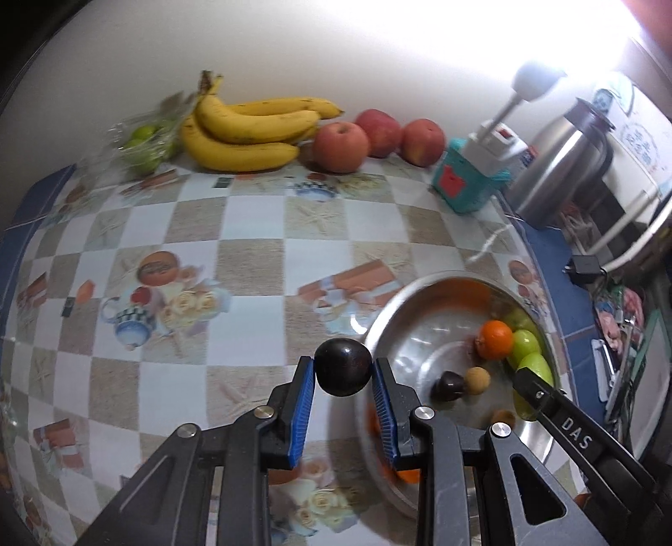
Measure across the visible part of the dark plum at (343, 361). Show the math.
True span ~ 2.8 cm
Edges: (343, 337), (343, 397)
Span in the image = 397 - 337 = 60 px
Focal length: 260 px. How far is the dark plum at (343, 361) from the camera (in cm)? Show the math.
Distance = focal length * true span / span in the image = 260 * 2.8 / 60 = 12.1 cm
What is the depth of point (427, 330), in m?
0.232
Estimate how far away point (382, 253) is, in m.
0.262
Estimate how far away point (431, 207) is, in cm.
31.7
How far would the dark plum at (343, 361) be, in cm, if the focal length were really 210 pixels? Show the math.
Distance = focal length * true span / span in the image = 210 * 2.8 / 60 = 9.8 cm
